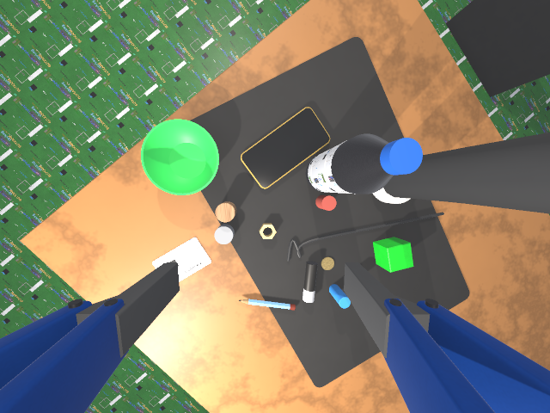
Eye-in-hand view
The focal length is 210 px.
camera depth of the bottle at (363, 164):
204 mm
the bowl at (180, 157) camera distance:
340 mm
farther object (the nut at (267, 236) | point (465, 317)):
point (465, 317)
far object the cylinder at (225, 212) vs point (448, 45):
point (448, 45)
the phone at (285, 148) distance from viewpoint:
353 mm
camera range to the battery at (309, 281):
366 mm
